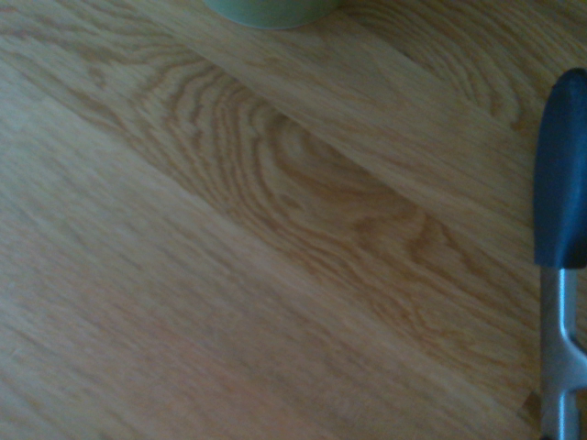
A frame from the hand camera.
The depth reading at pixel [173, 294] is 24 cm.
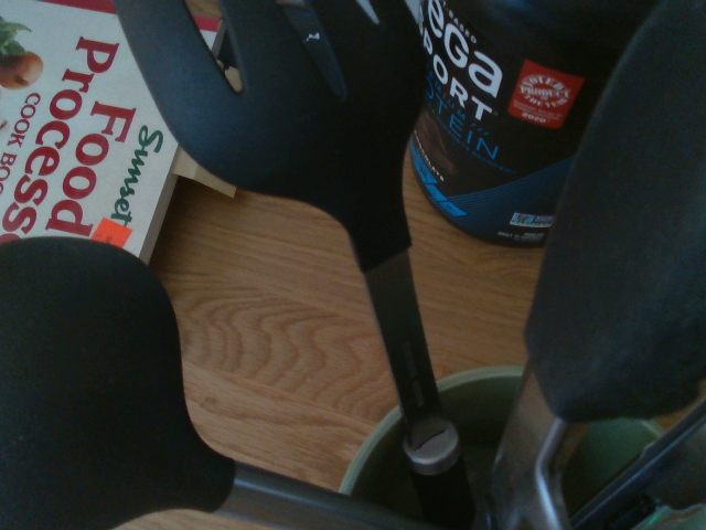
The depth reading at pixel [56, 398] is 15 cm.
